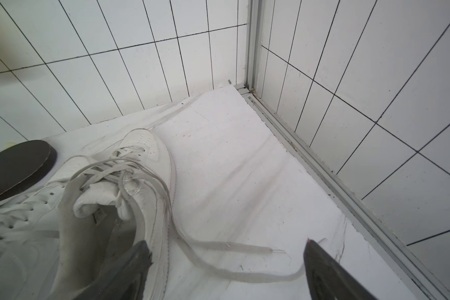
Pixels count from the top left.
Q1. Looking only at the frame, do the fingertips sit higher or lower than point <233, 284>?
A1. higher

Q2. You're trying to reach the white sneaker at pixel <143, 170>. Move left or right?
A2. left

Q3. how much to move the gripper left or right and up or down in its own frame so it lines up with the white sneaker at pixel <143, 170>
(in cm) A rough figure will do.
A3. left: 11 cm, then down: 3 cm

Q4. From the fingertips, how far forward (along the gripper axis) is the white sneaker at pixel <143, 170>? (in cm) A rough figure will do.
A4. about 13 cm

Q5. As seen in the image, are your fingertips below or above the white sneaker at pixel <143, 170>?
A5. below

